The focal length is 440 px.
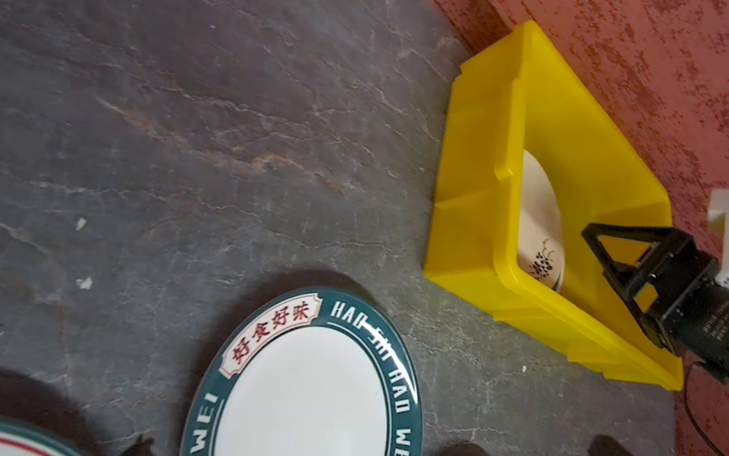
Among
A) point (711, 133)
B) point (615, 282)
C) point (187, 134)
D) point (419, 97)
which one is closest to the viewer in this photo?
point (187, 134)

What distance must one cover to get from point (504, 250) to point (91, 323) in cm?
26.0

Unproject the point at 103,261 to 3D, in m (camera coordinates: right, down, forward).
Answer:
(-0.140, 0.016, 0.238)

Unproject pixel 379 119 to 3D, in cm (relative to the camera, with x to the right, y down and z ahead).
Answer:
(1.3, -9.2, 39.1)

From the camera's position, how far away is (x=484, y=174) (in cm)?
36.7

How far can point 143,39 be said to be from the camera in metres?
0.269

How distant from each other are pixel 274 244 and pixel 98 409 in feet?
0.429

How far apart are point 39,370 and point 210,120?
15.9 centimetres

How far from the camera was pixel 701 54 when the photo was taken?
45.3 cm

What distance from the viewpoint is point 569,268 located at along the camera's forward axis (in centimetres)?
57.0

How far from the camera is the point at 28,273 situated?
0.711ft

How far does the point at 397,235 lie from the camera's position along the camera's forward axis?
1.256 feet

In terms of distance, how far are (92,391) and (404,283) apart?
233mm

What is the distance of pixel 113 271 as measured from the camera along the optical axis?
0.240 meters

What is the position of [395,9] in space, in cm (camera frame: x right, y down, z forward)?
(3.2, -20.6, 43.1)

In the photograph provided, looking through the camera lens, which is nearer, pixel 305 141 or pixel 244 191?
pixel 244 191

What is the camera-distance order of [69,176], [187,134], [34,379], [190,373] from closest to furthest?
[34,379] < [69,176] < [190,373] < [187,134]

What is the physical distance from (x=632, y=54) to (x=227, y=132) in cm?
45.0

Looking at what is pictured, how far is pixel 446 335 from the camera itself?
0.405 m

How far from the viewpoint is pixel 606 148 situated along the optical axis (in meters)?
0.524

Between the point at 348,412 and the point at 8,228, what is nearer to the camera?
the point at 8,228

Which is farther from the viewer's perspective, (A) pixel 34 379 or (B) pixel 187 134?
(B) pixel 187 134

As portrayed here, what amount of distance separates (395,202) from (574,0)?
11.40 inches
